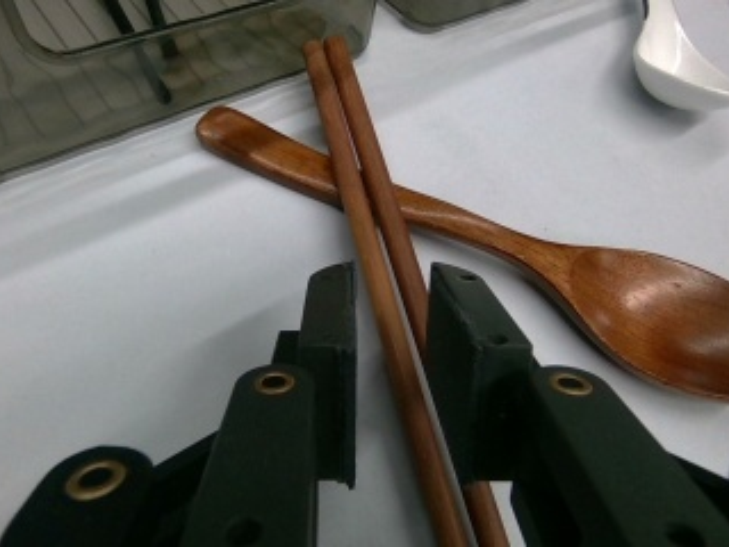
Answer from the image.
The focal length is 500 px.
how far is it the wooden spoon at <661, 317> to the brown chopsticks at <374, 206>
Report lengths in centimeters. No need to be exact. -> 9 centimeters.
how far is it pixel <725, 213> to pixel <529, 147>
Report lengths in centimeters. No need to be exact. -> 8 centimeters.
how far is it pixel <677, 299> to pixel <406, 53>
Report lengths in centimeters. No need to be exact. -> 13 centimeters.
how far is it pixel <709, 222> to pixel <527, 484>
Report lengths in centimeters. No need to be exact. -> 15 centimeters.
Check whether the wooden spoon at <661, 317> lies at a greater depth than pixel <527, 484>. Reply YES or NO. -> YES.
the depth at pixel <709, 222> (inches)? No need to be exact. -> 7 inches.
